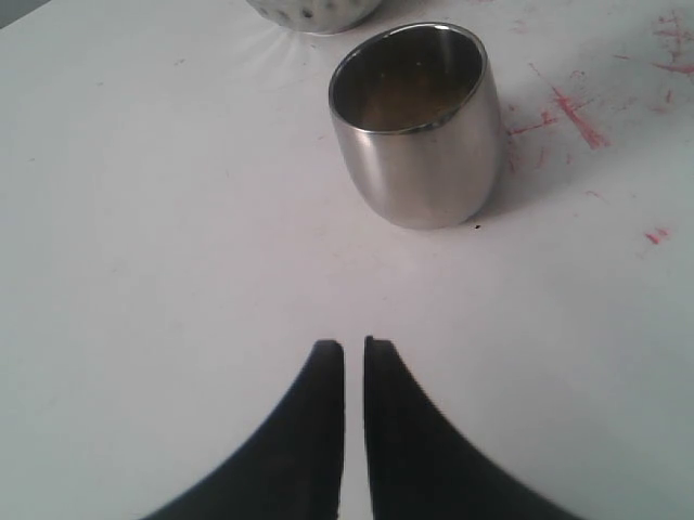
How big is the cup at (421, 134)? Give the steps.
Physical span ≈ 13.7 cm
Endpoints: (395, 28), (445, 226)
Span in pixels = √((445 − 395)² + (226 − 28)²) = 204 px
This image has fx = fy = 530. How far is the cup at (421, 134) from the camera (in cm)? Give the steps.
Depth = focal length × physical span ÷ span in pixels = 530 × 13.7 ÷ 204 = 35.6 cm
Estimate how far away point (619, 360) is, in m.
0.268
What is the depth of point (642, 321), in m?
0.278
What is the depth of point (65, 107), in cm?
57.7
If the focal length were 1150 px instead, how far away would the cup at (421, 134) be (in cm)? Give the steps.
Depth = focal length × physical span ÷ span in pixels = 1150 × 13.7 ÷ 204 = 77.2 cm
